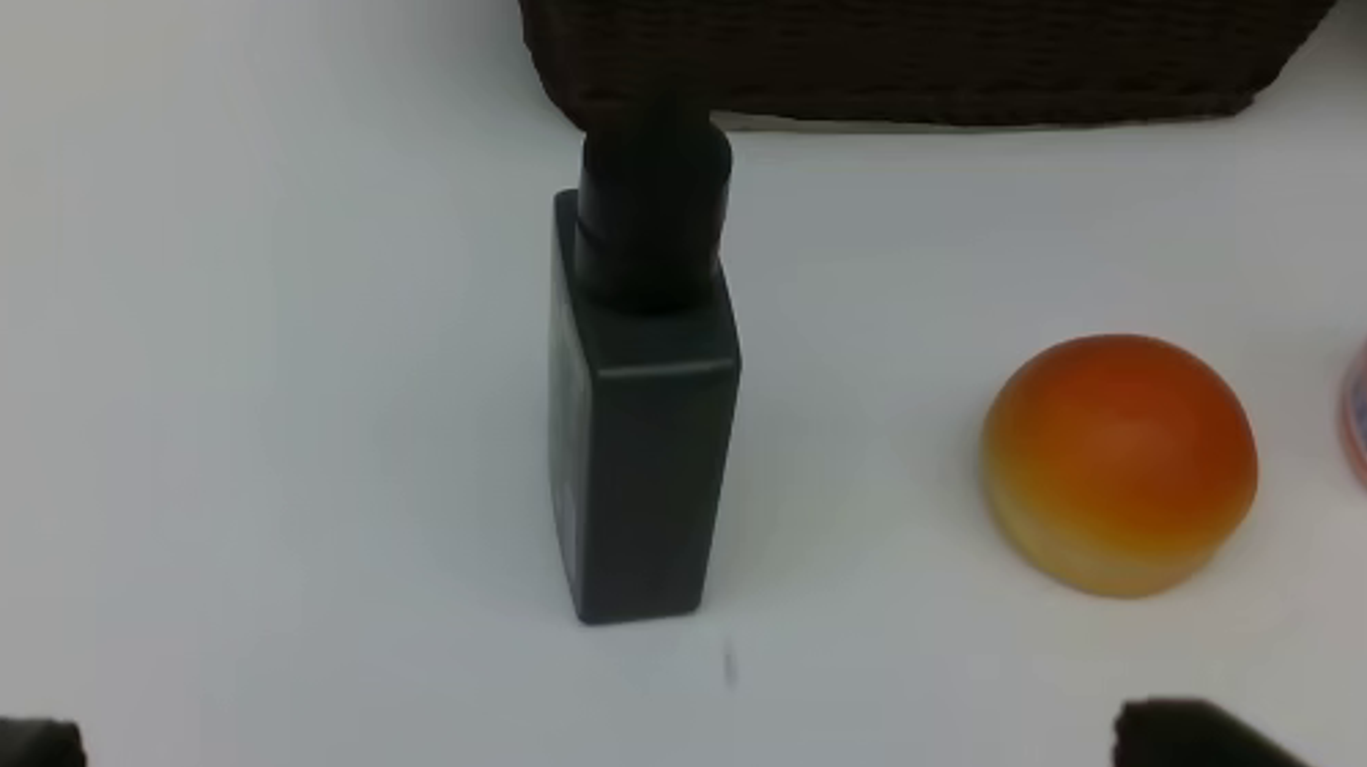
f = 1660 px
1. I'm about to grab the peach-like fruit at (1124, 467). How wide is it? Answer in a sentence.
The physical width of the peach-like fruit at (1124, 467) comes out to 2.6in.
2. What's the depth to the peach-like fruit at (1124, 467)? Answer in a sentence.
The distance from the camera to the peach-like fruit at (1124, 467) is 16.2in.
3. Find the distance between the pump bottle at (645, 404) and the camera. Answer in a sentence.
Along the camera's viewing axis, the pump bottle at (645, 404) is 13.7in out.
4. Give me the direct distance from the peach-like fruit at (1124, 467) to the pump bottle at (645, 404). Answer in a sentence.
The 3D distance between the peach-like fruit at (1124, 467) and the pump bottle at (645, 404) comes to 5.4in.
